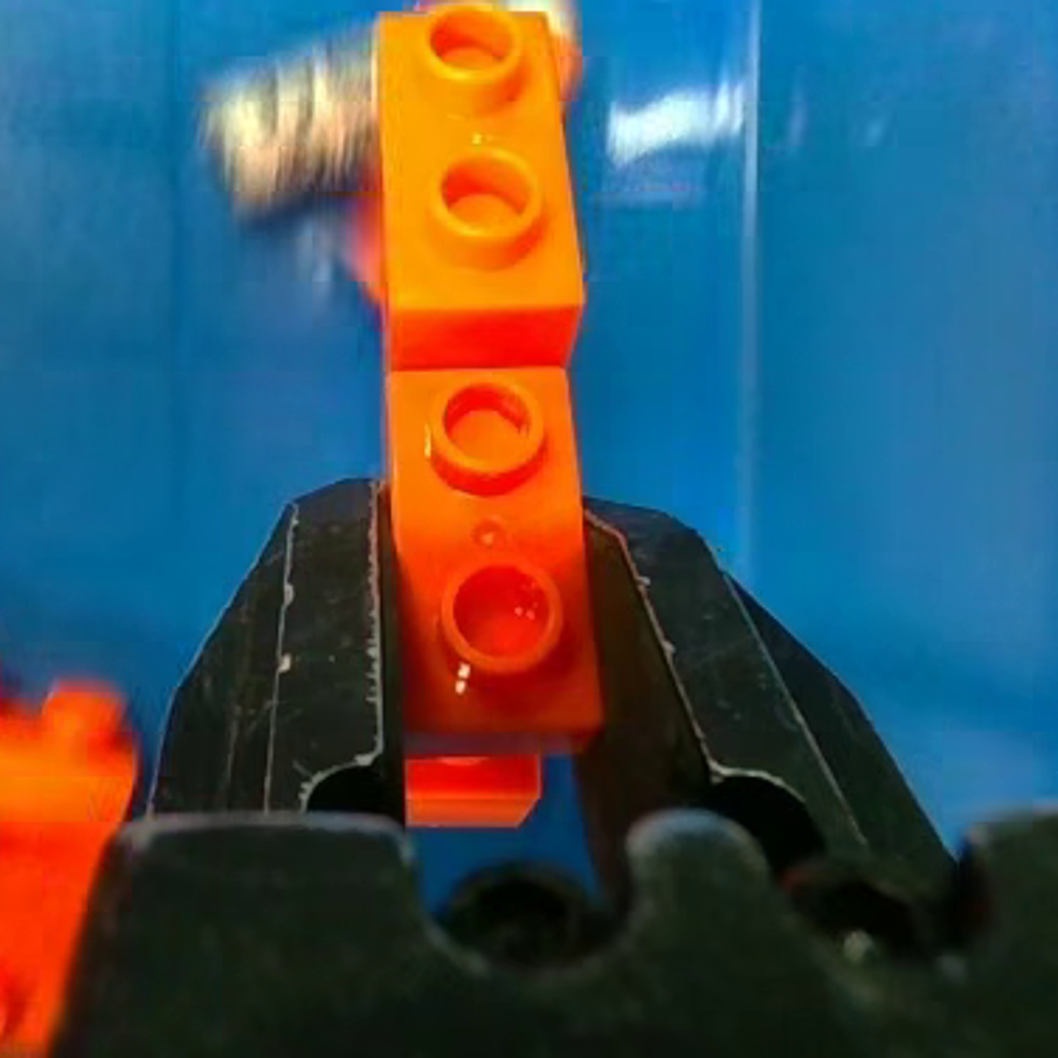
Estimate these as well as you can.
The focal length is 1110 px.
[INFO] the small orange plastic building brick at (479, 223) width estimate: 1.7 cm
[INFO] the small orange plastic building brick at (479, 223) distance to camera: 9.9 cm
